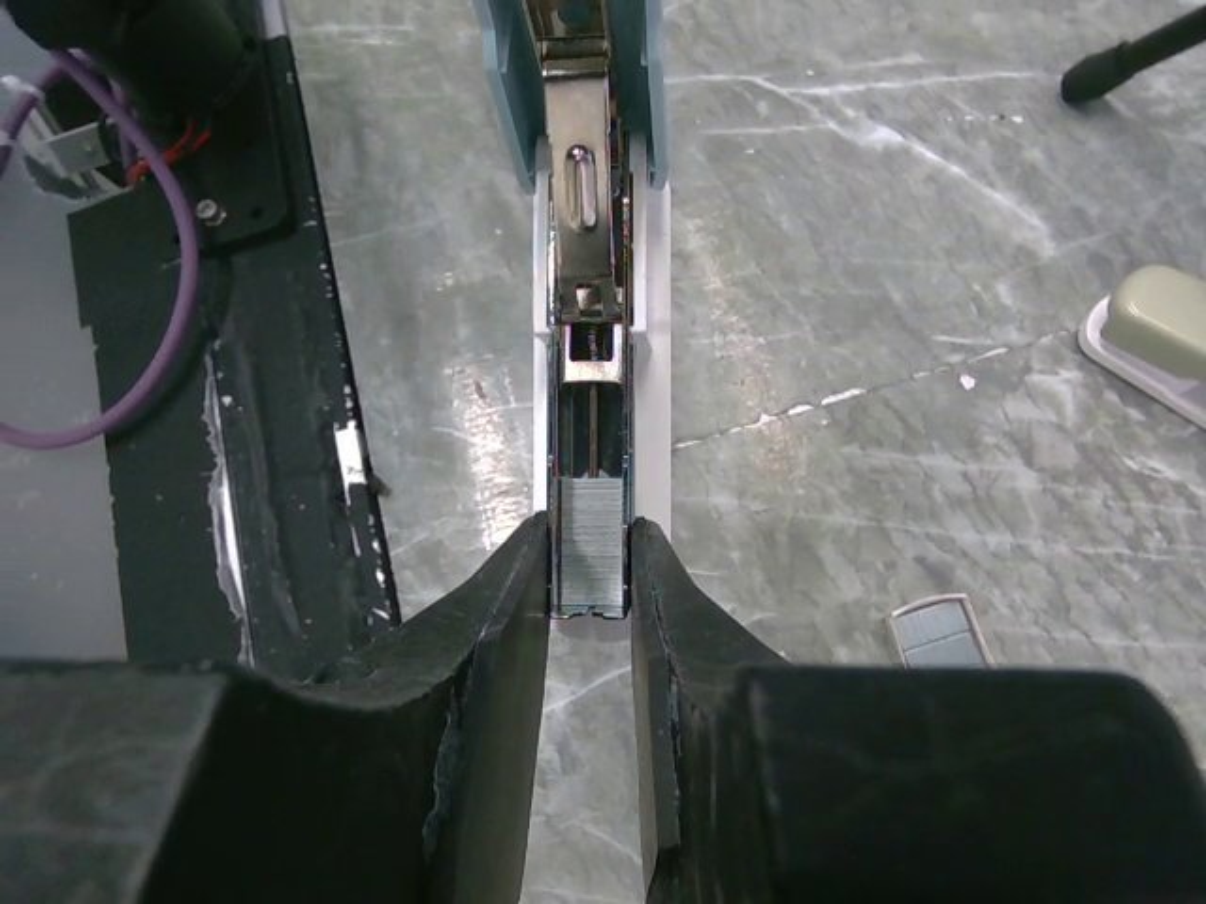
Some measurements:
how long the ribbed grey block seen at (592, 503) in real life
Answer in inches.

1.0in, roughly.

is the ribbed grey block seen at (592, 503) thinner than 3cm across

yes

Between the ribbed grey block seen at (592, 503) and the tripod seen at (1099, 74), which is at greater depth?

The tripod is deeper.

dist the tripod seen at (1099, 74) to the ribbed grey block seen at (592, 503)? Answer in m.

Straight line: 0.318m.

